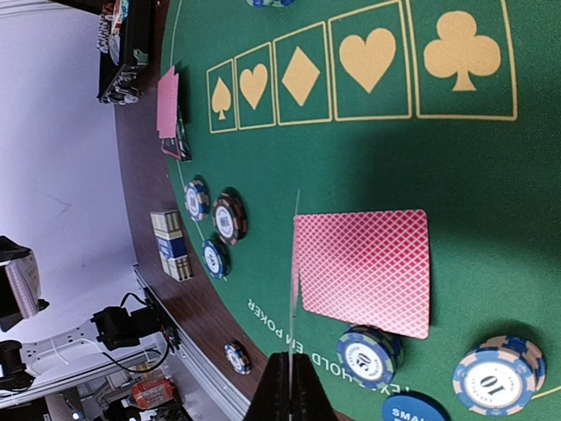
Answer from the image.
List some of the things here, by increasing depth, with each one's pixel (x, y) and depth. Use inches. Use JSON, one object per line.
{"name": "poker chip", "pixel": [490, 380], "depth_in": 3.6}
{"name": "green poker mat", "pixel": [448, 110], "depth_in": 4.0}
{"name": "poker chip", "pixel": [371, 356], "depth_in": 5.7}
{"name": "red patterned playing card", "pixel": [370, 268], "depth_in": 5.8}
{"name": "poker chip", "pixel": [230, 217], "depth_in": 9.0}
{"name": "poker chip", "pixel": [216, 259], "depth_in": 10.6}
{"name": "poker chip", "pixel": [196, 194], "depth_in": 10.6}
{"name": "pink card", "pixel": [167, 86], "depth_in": 11.3}
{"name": "poker chip", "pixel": [237, 356], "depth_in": 11.8}

